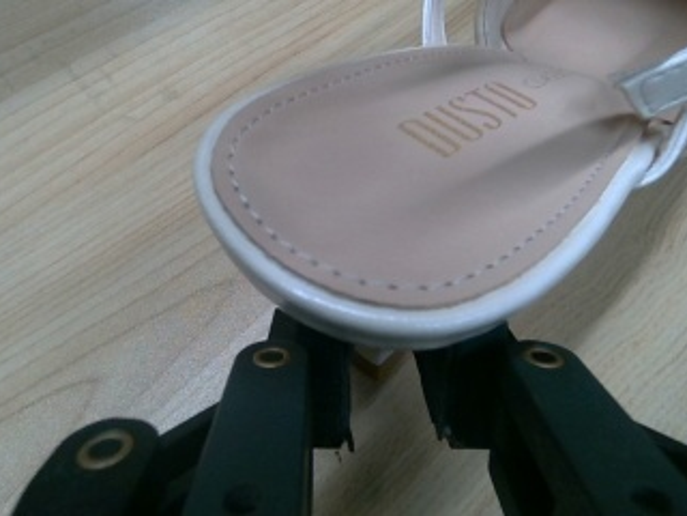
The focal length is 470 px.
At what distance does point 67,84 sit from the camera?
0.161 meters

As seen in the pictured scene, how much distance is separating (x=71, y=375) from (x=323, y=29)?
146 millimetres

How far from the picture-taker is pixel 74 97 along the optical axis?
158 mm

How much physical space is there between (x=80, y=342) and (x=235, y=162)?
0.227 ft

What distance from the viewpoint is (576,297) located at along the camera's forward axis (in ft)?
0.422

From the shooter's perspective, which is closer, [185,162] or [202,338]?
[202,338]

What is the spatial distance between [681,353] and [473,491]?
67mm

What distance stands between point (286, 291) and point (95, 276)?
0.268 ft

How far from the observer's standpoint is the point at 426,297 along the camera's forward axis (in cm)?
7.0

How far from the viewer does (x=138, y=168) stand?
0.145 meters

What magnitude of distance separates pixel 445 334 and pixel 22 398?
10.6 cm

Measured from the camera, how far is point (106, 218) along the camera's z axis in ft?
0.447

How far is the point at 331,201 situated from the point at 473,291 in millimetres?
29

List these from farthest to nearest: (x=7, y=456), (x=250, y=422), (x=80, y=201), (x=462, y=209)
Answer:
(x=80, y=201) → (x=7, y=456) → (x=462, y=209) → (x=250, y=422)

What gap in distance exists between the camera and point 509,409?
6.7cm

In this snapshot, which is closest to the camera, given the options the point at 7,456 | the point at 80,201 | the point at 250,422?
the point at 250,422

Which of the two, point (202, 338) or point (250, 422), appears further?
point (202, 338)

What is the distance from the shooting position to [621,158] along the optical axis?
0.293ft

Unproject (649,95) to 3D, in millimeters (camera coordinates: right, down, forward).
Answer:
(55, -29, 84)

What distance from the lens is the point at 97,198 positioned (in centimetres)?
13.9

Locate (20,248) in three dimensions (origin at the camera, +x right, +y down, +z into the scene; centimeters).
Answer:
(-9.3, -0.3, 13.1)

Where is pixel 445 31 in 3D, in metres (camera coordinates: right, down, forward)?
(0.038, -0.084, 0.173)

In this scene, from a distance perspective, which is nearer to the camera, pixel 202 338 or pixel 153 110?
pixel 202 338
